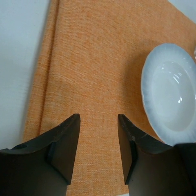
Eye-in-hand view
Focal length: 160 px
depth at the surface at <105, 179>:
0.205 m
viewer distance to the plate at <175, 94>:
0.304 m
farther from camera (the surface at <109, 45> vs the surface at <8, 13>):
the surface at <109, 45>
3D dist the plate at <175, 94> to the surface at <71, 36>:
0.222 m
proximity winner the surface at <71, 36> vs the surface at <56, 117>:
the surface at <56, 117>
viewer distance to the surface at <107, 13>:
0.250 m
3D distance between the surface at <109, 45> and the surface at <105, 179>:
0.193 m
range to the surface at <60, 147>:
0.086 m
